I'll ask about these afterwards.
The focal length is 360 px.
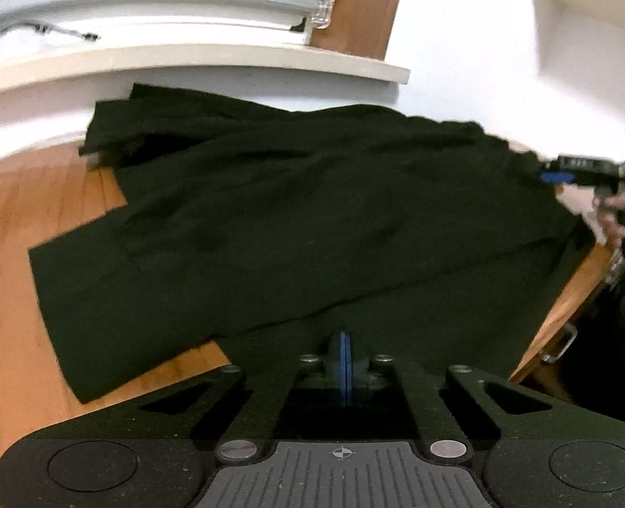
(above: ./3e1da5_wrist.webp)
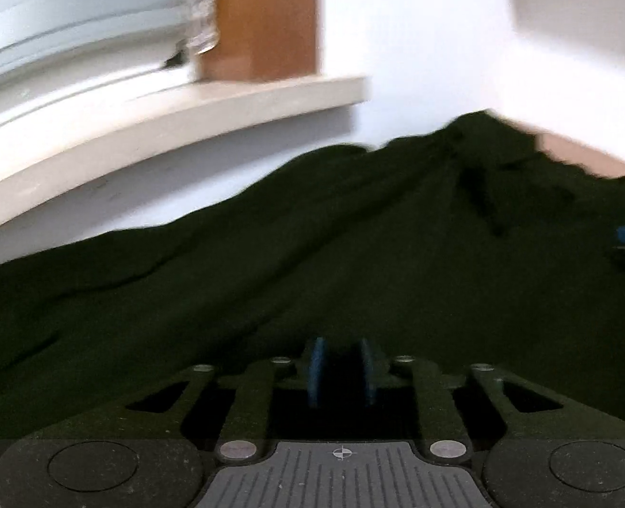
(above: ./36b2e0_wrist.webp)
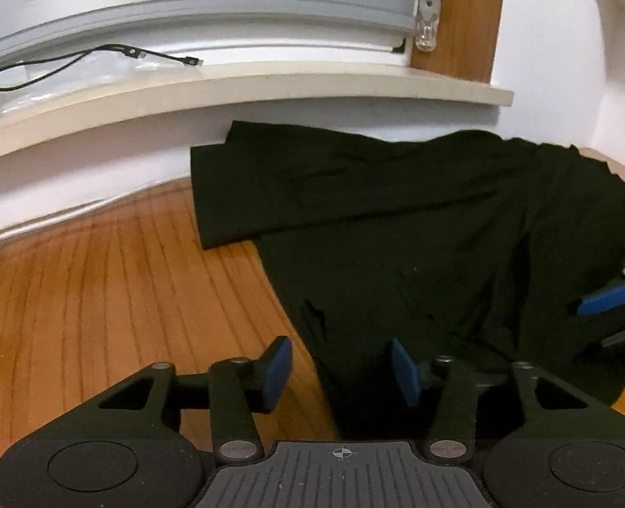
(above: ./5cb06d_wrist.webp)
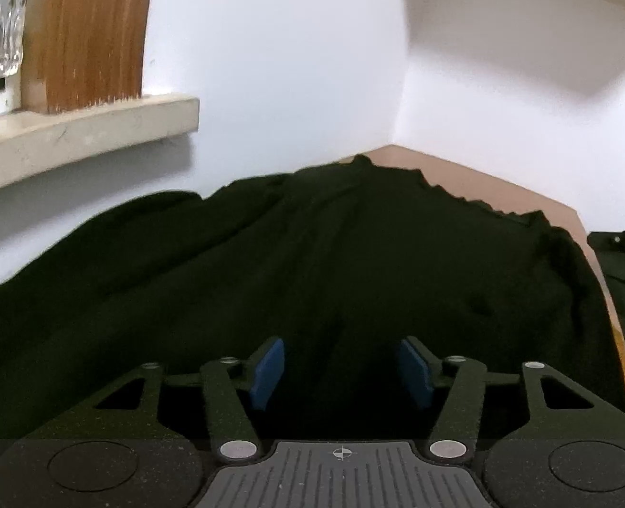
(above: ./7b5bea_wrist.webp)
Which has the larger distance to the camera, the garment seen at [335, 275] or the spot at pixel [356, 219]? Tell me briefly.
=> My answer is the spot at pixel [356, 219].
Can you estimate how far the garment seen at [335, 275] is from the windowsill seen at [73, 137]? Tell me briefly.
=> Looks like 19 centimetres.
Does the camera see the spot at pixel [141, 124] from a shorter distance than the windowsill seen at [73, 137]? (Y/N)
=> N
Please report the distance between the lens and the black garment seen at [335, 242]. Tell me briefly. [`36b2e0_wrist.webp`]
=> Estimated at 24 centimetres.
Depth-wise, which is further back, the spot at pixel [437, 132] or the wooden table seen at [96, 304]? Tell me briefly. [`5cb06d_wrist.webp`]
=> The spot at pixel [437, 132] is further away.
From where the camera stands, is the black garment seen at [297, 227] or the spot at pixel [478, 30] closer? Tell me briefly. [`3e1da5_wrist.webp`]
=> It looks like the black garment seen at [297, 227] is nearer.
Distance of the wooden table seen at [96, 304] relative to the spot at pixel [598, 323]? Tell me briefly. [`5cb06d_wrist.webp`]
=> Roughly 33 centimetres.
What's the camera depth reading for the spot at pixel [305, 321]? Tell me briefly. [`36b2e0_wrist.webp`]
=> Approximately 18 centimetres.
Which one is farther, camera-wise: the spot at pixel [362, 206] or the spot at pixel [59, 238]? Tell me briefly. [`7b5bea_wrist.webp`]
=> Looks like the spot at pixel [362, 206].
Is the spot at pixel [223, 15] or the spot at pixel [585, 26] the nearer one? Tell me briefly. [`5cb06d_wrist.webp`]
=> The closer one is the spot at pixel [223, 15].
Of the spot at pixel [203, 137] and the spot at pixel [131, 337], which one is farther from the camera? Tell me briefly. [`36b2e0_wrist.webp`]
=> The spot at pixel [203, 137] lies farther out.
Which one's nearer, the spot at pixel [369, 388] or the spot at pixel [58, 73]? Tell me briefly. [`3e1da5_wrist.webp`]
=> I'd say the spot at pixel [369, 388].
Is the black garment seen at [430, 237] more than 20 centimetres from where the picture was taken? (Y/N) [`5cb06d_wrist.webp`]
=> Y
